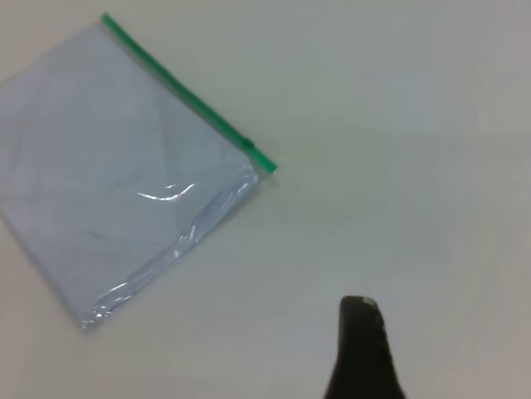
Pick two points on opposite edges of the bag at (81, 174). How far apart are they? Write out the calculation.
Physical span: about 23.1 cm
Endpoints: (13, 231), (187, 89)
Span in pixels = sqrt((187 - 13)^2 + (231 - 89)^2) = 225 px
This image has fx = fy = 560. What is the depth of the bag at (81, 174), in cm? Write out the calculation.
Distance from the camera = focal length * physical span / span in pixels = 560 * 23.1 / 225 = 57.5 cm
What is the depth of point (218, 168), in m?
0.575
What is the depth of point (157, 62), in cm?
64.4
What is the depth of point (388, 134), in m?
0.577
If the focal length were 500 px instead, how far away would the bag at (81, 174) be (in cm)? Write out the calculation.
Distance from the camera = focal length * physical span / span in pixels = 500 * 23.1 / 225 = 51.3 cm
